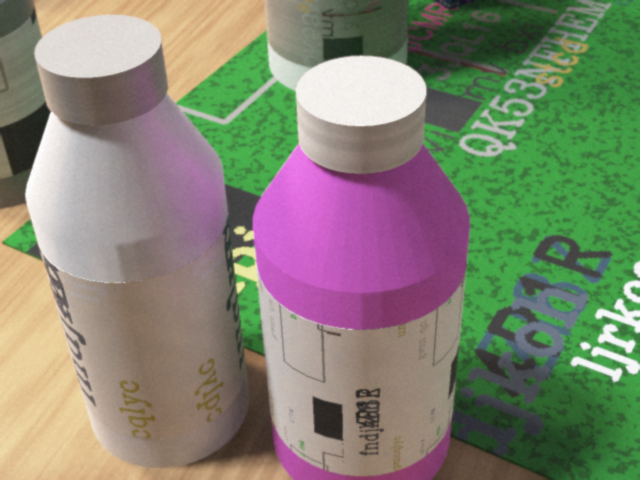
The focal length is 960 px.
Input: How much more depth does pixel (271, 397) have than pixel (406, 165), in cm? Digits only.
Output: 5.5
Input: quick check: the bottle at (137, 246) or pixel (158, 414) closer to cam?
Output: bottle at (137, 246)
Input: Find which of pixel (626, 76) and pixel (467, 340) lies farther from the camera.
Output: pixel (626, 76)
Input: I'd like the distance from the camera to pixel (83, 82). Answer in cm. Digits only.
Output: 21.9
